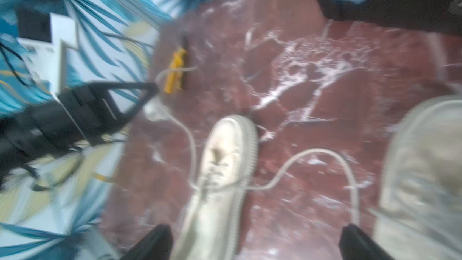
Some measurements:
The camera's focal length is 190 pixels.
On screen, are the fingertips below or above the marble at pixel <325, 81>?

In the photo, the fingertips are below the marble at pixel <325, 81>.

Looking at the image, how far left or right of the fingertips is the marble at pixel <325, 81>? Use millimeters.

It comes to 114 millimeters to the right.

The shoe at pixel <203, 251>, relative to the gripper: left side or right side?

Left, no doubt.

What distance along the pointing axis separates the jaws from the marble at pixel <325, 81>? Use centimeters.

The marble at pixel <325, 81> is 23.9 centimeters ahead.

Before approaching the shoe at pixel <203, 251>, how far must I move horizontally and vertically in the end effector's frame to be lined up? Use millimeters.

The gripper should go 76 millimeters to the left and 182 millimeters down.

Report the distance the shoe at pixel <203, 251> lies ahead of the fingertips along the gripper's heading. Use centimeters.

About 10.3 centimeters.

